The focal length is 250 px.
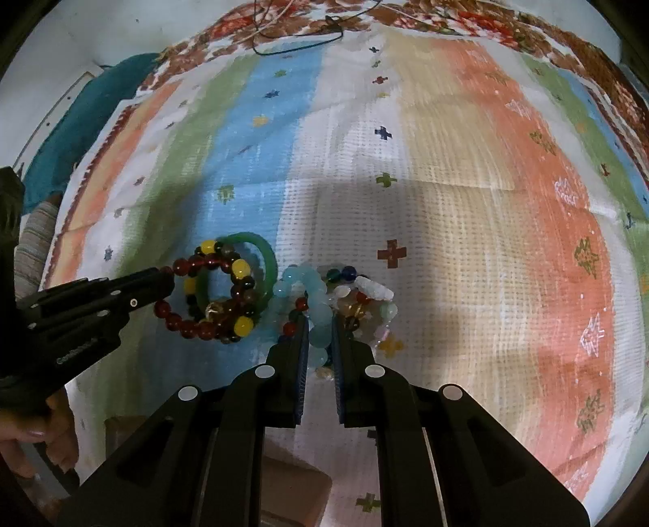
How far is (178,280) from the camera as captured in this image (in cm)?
19.4

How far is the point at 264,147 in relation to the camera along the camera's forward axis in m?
0.222

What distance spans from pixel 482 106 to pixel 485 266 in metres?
0.203

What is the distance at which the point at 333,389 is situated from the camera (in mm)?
139

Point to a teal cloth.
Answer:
[93,105]

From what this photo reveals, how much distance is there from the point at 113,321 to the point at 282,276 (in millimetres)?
112

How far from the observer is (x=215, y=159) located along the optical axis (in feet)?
0.787

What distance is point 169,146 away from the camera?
0.278m

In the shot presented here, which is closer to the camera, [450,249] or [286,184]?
[450,249]

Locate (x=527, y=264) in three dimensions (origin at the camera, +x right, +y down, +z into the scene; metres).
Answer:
(0.148, 0.000, 0.137)

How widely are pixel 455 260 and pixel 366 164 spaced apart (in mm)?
102

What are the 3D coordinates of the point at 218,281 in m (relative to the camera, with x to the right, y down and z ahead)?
(-0.084, 0.013, 0.186)

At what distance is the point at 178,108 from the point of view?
1.069ft

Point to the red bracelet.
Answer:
(185, 324)

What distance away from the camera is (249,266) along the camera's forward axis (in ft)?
0.538

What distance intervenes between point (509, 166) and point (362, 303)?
182 mm

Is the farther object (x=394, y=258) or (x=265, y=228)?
(x=265, y=228)

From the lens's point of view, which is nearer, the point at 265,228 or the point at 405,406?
the point at 405,406

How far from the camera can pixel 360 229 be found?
172mm

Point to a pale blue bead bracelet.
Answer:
(314, 283)
